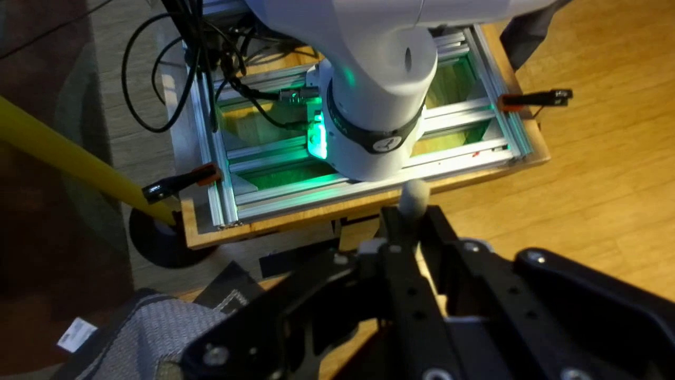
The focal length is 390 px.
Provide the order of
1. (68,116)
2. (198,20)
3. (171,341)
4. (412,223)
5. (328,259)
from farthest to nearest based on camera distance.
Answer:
1. (68,116)
2. (171,341)
3. (198,20)
4. (412,223)
5. (328,259)

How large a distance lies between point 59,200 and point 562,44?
2185 mm

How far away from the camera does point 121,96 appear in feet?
5.341

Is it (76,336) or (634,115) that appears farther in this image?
(634,115)

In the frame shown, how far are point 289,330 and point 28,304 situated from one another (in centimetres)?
174.9

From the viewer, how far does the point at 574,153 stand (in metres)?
1.567

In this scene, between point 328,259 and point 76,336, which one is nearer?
point 328,259

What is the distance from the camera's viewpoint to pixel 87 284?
1417 mm

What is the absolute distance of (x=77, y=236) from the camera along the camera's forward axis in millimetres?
1463

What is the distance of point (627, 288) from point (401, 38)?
1.025 feet

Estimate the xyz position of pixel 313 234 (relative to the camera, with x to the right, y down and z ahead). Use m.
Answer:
(-0.098, 0.156, 1.457)

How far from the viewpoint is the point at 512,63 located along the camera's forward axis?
1420 millimetres

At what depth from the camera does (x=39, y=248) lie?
1.450 meters

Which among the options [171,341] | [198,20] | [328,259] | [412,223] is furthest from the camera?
[171,341]

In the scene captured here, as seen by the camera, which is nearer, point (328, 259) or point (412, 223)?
point (328, 259)

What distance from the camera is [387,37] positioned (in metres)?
0.345

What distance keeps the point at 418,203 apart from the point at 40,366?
5.588 feet

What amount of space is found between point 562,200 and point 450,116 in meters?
1.143

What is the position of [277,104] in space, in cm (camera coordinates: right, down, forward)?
(-9.6, -13.6, 59.6)

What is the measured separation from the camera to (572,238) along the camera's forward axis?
1476mm

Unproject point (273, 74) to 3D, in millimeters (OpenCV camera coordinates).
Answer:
(-101, -181, 594)

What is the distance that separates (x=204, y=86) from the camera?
596 mm

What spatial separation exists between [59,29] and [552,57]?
2164 mm
